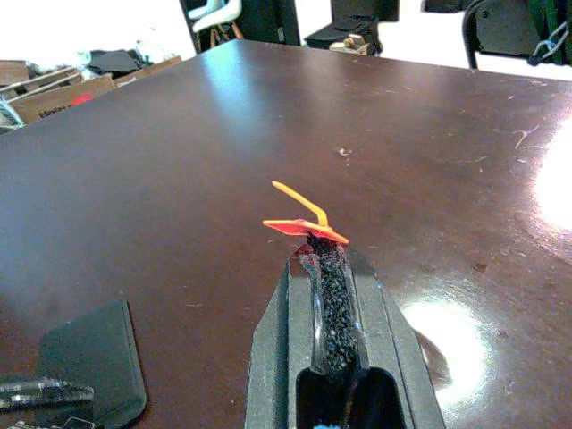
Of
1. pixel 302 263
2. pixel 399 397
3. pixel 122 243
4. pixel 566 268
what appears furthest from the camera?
pixel 122 243

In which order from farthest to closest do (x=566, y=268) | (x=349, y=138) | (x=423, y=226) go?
(x=349, y=138) > (x=423, y=226) > (x=566, y=268)

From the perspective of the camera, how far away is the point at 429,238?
266 mm

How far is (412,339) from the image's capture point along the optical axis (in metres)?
0.07

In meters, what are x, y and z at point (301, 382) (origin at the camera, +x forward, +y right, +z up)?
(0.065, 0.003, -0.031)

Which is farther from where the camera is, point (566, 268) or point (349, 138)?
point (349, 138)

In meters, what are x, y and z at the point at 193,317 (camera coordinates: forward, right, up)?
(0.250, -0.064, -0.075)

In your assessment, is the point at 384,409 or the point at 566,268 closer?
the point at 384,409

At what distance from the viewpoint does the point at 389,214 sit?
11.63 inches

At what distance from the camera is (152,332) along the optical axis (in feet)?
0.81

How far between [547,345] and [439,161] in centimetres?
18.8

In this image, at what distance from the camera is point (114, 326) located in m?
0.26

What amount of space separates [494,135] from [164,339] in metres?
0.34

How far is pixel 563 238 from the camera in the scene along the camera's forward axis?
24.4 centimetres

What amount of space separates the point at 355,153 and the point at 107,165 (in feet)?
1.04

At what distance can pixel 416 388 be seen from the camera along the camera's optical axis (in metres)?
0.06

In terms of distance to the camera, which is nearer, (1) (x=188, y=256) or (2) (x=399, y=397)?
(2) (x=399, y=397)

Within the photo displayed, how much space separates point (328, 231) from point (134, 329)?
205mm

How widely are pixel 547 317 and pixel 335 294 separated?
0.18 metres

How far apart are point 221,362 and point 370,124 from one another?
31.1 centimetres

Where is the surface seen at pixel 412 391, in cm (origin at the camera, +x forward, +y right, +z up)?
(6.4, 2.2, -3.2)

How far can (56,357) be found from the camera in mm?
243

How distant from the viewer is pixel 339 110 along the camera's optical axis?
1.532ft
